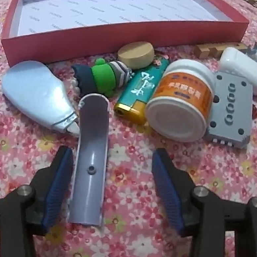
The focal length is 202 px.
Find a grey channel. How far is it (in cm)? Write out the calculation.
Position in the image: (91, 155)
Endpoints: (76, 158), (106, 161)
Span in the image = √((106 − 76)² + (161 − 158)²) = 30 px
Actual span ≈ 1.8 cm
Depth = focal length × actual span ÷ span in the image = 202 × 1.8 ÷ 30 = 12.1 cm
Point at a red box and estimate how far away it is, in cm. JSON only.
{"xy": [119, 36], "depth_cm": 16.9}
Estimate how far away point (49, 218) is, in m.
0.069
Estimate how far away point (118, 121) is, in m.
0.139
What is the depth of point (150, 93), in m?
0.144
